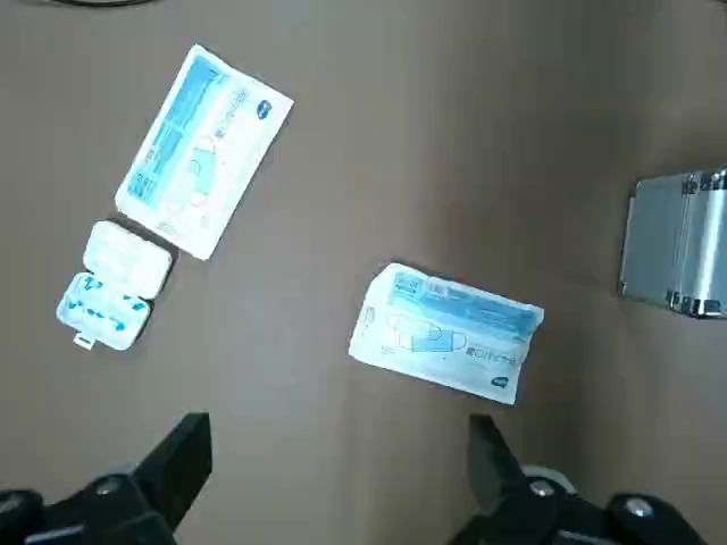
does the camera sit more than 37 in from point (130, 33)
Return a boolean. False
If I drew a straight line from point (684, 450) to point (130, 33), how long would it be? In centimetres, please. 96.6 cm.
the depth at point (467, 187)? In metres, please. 0.594 m.
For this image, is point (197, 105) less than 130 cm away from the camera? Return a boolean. True
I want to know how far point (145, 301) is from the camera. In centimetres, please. 60.8 cm.
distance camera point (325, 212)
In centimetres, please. 59.8 cm.
